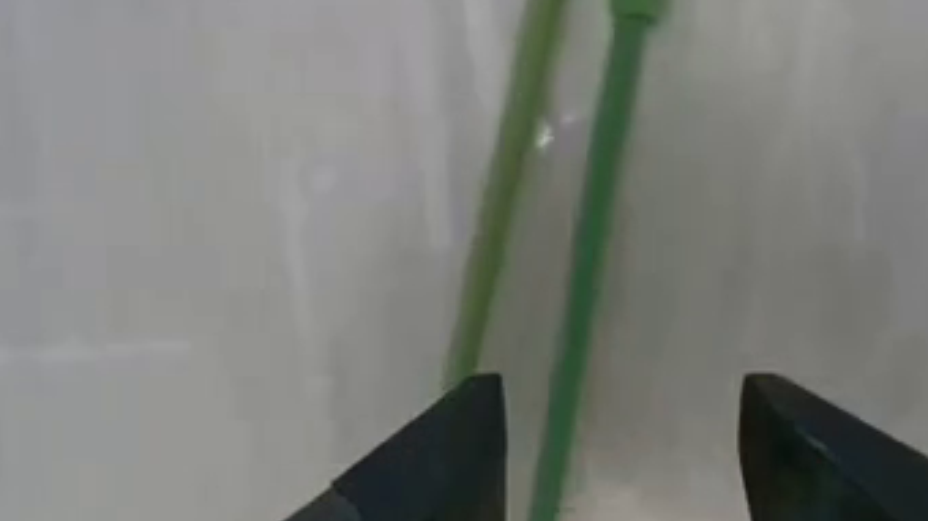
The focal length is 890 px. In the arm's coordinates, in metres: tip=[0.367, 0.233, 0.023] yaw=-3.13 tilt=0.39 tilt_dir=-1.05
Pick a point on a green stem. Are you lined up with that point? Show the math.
Green stem: pixel (588, 233)
Spot straight below the gripper: (633, 402)
Offset right in the image ~ -0.006 m
Offset up in the image ~ 0.023 m
Image right, in the arm's axes = (cos(yaw), sin(yaw)) = (cos(-3.13), sin(-3.13)) = (-1.000, -0.012)
Image up, in the arm's axes = (-sin(yaw), cos(yaw)) = (0.012, -1.000)
Move = offset right * image right + offset up * image up = -0.006 * (-1.000, -0.012) + 0.023 * (0.012, -1.000) = (0.006, -0.023) m
Target = tip + move = (0.367, 0.233) + (0.006, -0.023) = (0.373, 0.210) m
Length of the move = sqrt(0.006**2 + (-0.023)**2) = 0.024 m
Lined up (within 0.02 m)? 0.024 >= 0.02, so no
